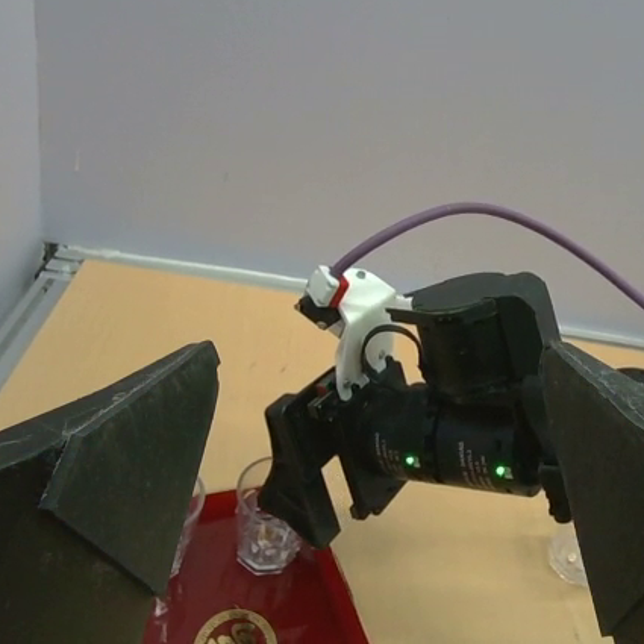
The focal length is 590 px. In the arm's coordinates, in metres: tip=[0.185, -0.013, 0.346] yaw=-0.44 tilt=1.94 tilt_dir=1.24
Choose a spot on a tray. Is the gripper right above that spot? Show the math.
Tray: at (302, 605)
Going straight down, the gripper lands: below the image
Offset right in the image ≈ 0.020 m
Offset up in the image ≈ 0.142 m
Image right, in the arm's axes = (cos(yaw), sin(yaw)) = (cos(-0.44), sin(-0.44)) = (0.905, -0.426)
Image up, in the arm's axes = (-sin(yaw), cos(yaw)) = (0.426, 0.905)
Move = offset right × image right + offset up × image up = 0.020 × (0.905, -0.426) + 0.142 × (0.426, 0.905) = (0.079, 0.120) m
Target = tip + move = (0.185, -0.013) + (0.079, 0.120) = (0.264, 0.107) m
Distance to move = √(0.079² + 0.120²) = 0.144 m
Lined up (within 0.02 m)? 0.144 ≥ 0.02, so no
